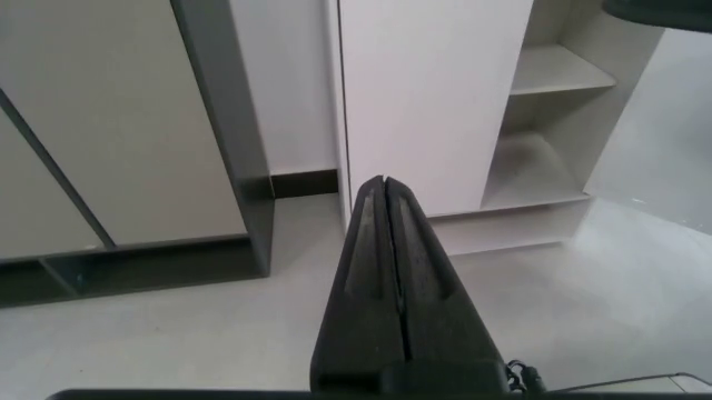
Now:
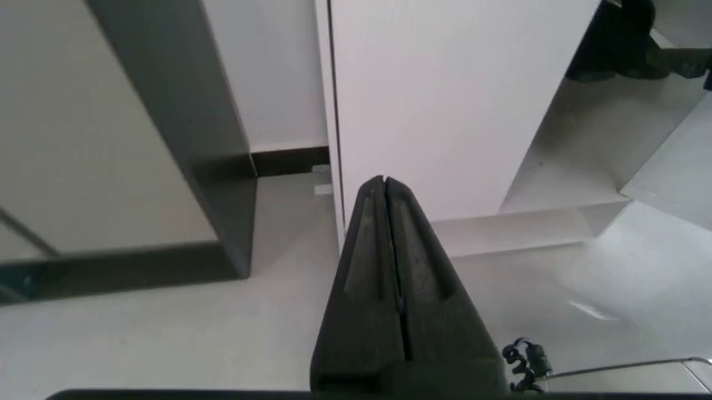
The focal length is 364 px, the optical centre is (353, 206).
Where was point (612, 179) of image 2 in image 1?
[575, 181]
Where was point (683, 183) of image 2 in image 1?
[629, 178]
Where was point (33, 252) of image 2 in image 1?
[97, 243]
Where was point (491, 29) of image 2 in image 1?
[452, 52]
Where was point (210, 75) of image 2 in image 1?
[244, 105]
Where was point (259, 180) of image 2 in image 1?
[277, 201]
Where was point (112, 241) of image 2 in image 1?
[160, 235]
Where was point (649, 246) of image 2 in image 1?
[620, 245]
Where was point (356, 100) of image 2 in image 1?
[358, 107]
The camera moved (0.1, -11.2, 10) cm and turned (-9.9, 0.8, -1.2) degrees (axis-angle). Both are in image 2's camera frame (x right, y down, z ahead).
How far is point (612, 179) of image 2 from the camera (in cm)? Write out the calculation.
In image 1: (575, 181)
Lens distortion: small
With the camera's turn undone = (575, 181) rotated by (9.9, -0.8, 1.2) degrees = (575, 122)
Shift in y = 122 - 179 = -57 px
Pixels from centre = 122 - 206 = -84 px
Depth = (focal length * move down - pixels from centre * move ahead) / shift = (364 * (-11.2) - (-84) * 10) / (-57) = (-4076.8 - (-840)) / (-57) = -3236.8 / (-57) = 56.8 cm
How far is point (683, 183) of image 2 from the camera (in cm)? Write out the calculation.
In image 1: (629, 178)
Lens distortion: small
With the camera's turn undone = (629, 178) rotated by (9.9, -0.8, 1.2) degrees = (630, 120)
Shift in y = 120 - 183 = -63 px
Pixels from centre = 120 - 206 = -86 px
Depth = (focal length * move down - pixels from centre * move ahead) / shift = (364 * (-11.2) - (-86) * 10) / (-63) = (-4076.8 - (-860)) / (-63) = -3216.8 / (-63) = 51.1 cm
